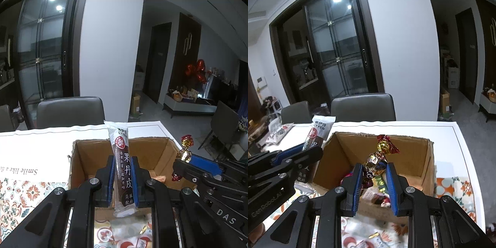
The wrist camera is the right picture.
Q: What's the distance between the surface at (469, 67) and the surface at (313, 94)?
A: 3.36 m.
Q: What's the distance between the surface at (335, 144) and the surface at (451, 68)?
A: 3.35 m.
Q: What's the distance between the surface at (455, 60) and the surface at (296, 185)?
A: 3.67 m.
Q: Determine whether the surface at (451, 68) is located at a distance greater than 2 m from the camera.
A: Yes.
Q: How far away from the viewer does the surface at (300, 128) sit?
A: 0.72 m.
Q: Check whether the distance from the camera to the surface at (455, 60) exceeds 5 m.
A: No.
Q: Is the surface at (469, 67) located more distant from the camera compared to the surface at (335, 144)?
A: Yes.
